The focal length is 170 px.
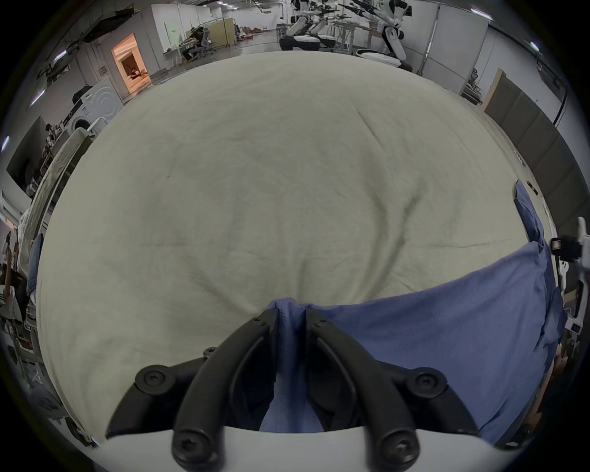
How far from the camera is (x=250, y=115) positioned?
189mm

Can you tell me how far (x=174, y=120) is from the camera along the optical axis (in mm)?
197

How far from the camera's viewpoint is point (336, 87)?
213mm

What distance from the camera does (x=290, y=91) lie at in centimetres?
20.6

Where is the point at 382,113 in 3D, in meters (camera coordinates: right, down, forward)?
(0.123, -0.175, 0.187)

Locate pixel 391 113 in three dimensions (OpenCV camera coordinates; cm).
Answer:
(14.1, -18.1, 18.8)

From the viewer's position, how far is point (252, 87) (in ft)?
0.713

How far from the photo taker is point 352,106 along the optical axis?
0.628 feet

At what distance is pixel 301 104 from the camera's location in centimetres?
19.5

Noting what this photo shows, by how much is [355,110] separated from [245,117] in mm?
148

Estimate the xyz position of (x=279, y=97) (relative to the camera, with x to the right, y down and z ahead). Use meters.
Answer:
(-0.023, -0.202, 0.200)

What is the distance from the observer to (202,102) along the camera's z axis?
0.210 m

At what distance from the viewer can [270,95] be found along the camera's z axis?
20.2cm
